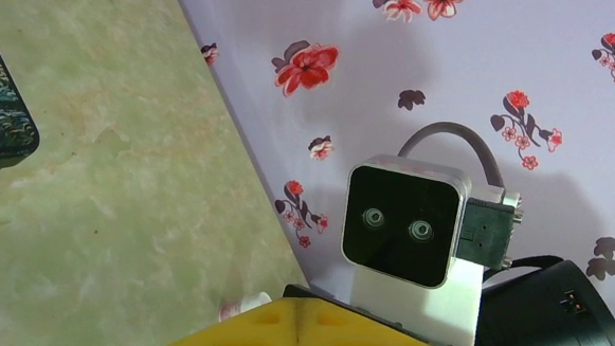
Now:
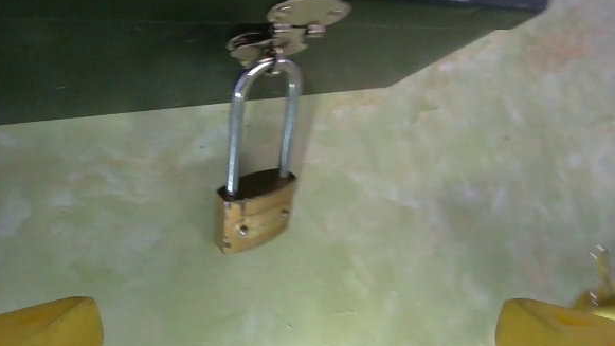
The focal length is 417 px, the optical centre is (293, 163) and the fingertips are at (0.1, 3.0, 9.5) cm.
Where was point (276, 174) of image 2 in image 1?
out of view
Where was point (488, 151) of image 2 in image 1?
[73, 247]
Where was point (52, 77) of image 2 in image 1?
out of view
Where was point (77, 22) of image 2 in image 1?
out of view
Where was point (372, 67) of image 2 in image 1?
out of view
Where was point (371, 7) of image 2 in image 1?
out of view
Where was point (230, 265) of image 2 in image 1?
out of view
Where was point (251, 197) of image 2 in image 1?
out of view
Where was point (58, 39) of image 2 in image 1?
out of view
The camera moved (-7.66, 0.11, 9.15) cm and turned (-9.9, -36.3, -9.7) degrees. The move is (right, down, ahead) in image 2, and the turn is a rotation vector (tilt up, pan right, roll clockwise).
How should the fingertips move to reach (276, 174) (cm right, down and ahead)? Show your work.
In image 1: out of view, so can't triangulate
Estimated depth ≈ 15.3 cm
Right of the camera = (x − centre x) × depth / focal length = (276 − 293) × 15.3 / 417 = -0.6 cm
Down from the camera = (y − centre y) × depth / focal length = (174 − 163) × 15.3 / 417 = 0.4 cm
Offset = (right, down, depth) − fingertips = (-0.6, 0.4, 15.3) − (0.1, 3.0, 9.5) = (-0.7, -2.6, 5.8) cm
If I closed now, would that point be between the fingertips? no
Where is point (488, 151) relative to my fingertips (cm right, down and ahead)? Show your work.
In image 1: (73, 247)
Lens distortion: small
Without the rotation = (73, 247) rotated by (9.9, 36.3, 9.7) degrees = (352, 155)
Disparity in x = 352 − 488 = -136 px
Pixels from centre = 352 − 293 = 59 px
Depth = (focal length × move right − pixels from centre × move ahead) / disparity = (417 × (-7.66) − 59 × 9.15) / (-136) = (-3194.22 − 539.85) / (-136) = -3734.07 / (-136) = 27.5 cm
Right of the camera = (x − centre x) × depth / focal length = (488 − 293) × 27.5 / 417 = 12.9 cm
Down from the camera = (y − centre y) × depth / focal length = (151 − 163) × 27.5 / 417 = -0.8 cm
Offset = (right, down, depth) − fingertips = (12.9, -0.8, 27.5) − (0.1, 3.0, 9.5) = (12.8, -3.8, 18.0) cm
If I closed now, would that point be between the fingertips? no
